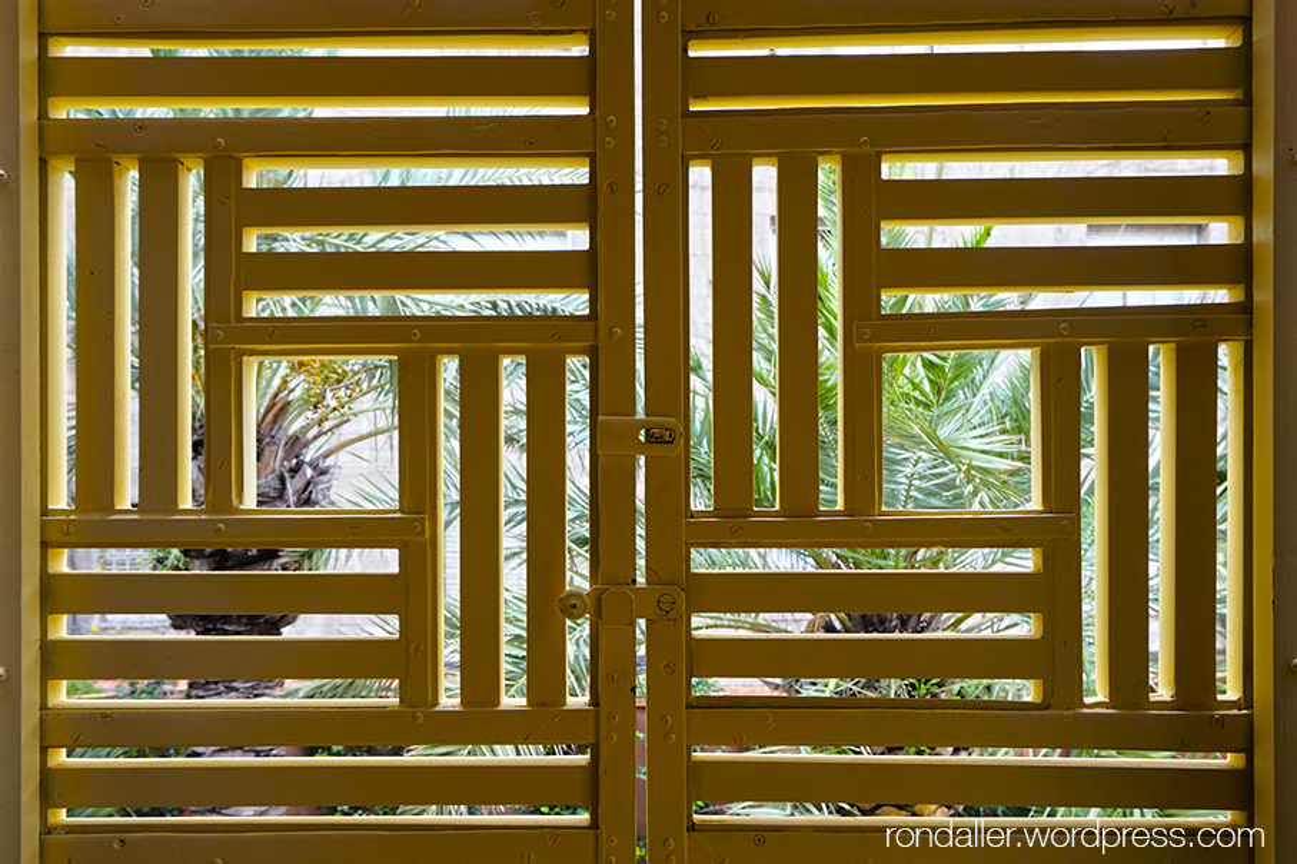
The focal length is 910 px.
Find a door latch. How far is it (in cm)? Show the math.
Position in the image: (622, 604)
Opposite edges: (559, 605), (684, 601)
Span in pixels = sqrt((684 - 559)^2 + (605 - 601)^2) = 125 px
Real span: about 15.0 cm
Distance = focal length * real span / span in pixels = 910 * 15.0 / 125 = 109.2 cm
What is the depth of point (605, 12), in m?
1.094
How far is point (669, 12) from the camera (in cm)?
109.6
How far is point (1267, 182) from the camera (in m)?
1.062
